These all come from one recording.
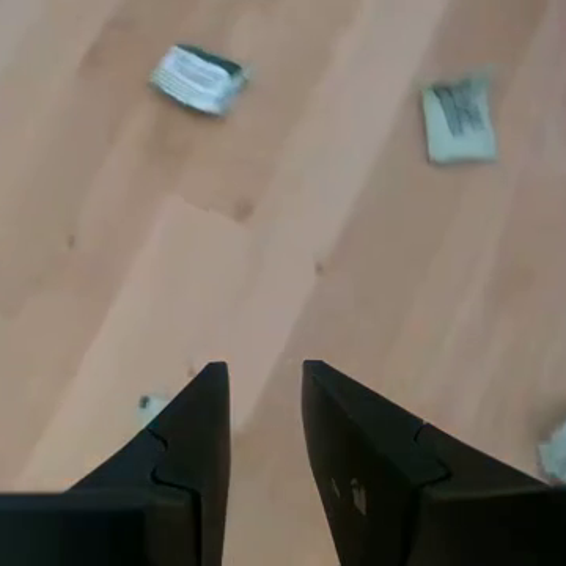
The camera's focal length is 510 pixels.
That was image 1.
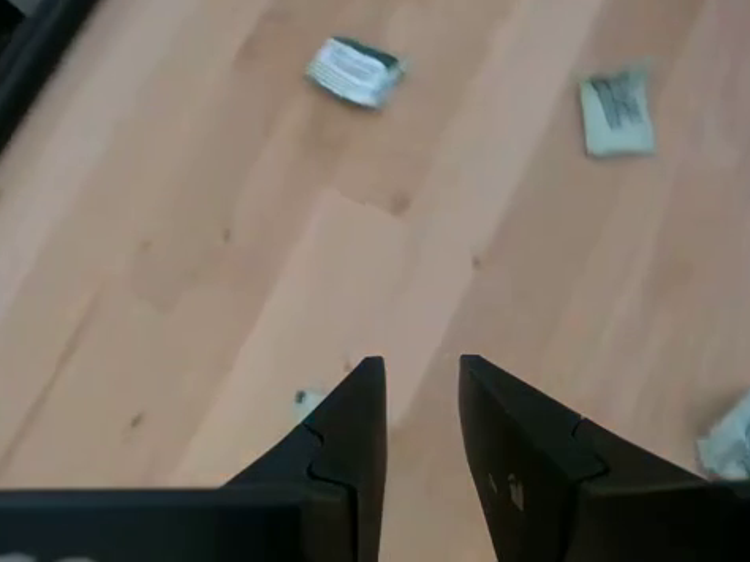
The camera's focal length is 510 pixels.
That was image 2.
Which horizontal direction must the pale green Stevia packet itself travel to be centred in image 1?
left
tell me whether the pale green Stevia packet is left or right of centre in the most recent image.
right
